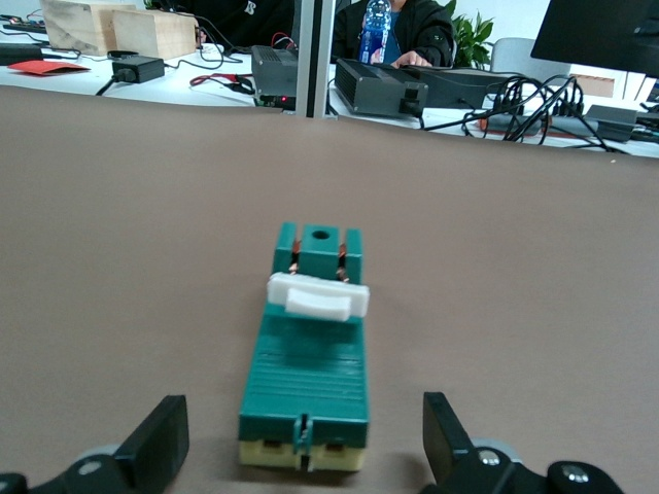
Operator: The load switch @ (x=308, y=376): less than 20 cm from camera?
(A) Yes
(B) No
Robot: (A)
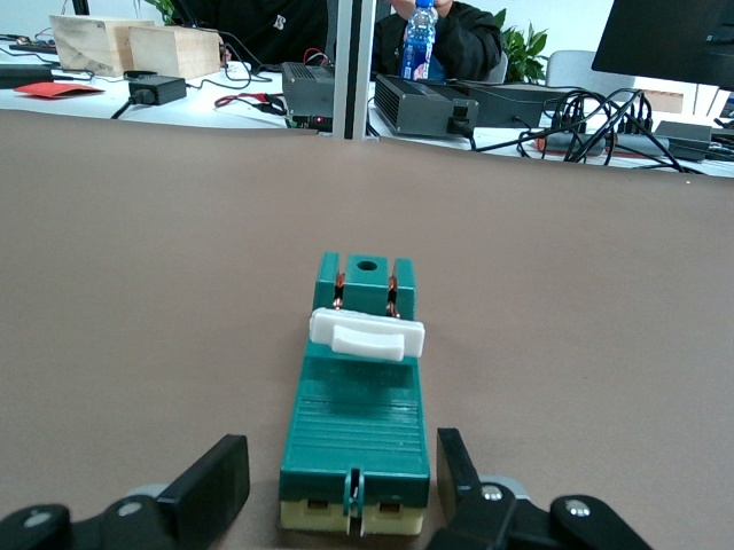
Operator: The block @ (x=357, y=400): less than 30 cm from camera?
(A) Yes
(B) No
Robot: (A)
